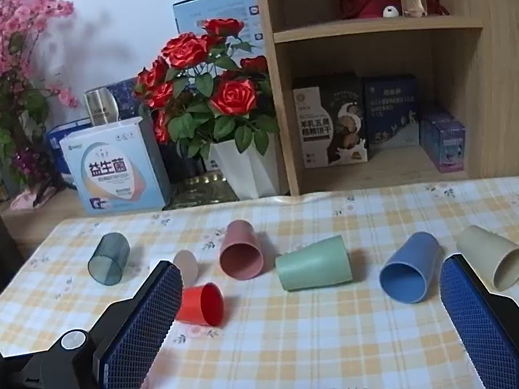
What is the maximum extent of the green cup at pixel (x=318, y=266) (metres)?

Roughly 0.103 metres at its longest.

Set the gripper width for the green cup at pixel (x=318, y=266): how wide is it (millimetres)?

About 63 millimetres, judging by the image.

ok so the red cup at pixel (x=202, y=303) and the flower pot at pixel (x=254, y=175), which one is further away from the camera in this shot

The farther one is the flower pot.

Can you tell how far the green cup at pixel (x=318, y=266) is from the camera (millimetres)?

Around 496 millimetres.

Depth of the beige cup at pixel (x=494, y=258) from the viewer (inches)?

Roughly 17.1 inches.

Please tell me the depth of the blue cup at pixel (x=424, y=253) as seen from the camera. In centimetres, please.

The depth is 47.0 centimetres.

